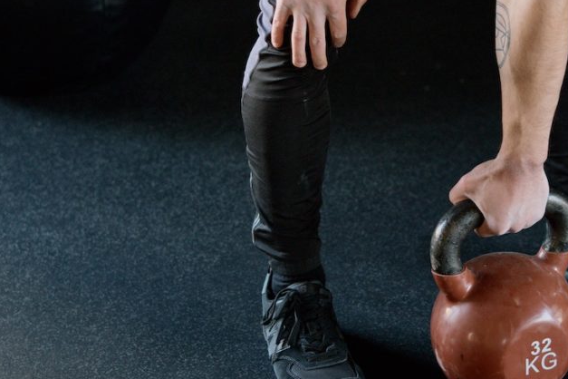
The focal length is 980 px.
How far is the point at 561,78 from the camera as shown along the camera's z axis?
1.20 metres

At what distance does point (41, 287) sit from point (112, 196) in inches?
12.4

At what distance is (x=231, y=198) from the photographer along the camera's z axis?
6.42 ft

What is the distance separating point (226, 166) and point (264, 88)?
0.72 metres

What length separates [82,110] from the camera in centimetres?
231

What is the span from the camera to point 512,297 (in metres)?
1.26

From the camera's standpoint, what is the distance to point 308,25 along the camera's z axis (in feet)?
4.24

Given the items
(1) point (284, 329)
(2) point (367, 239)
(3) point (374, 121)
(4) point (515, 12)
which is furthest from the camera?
(3) point (374, 121)

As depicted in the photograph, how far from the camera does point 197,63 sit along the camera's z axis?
8.28ft

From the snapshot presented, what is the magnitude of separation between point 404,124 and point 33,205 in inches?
32.0

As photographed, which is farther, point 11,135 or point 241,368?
point 11,135

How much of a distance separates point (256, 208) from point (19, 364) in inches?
17.5

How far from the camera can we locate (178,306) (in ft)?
5.45

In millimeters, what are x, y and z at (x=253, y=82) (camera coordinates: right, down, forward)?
(-43, -150, 1382)

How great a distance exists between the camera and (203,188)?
200cm

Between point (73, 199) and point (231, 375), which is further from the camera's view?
point (73, 199)

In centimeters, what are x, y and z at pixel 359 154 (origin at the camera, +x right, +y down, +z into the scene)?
(16, -7, 209)

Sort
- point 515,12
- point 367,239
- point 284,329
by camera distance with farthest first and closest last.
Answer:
point 367,239
point 284,329
point 515,12

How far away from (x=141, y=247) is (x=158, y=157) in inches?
13.6

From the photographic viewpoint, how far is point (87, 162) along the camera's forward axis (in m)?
2.10

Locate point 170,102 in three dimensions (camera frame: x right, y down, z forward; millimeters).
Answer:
(-268, -207, 2343)

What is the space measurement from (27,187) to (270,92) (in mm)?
839

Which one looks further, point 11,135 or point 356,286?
point 11,135
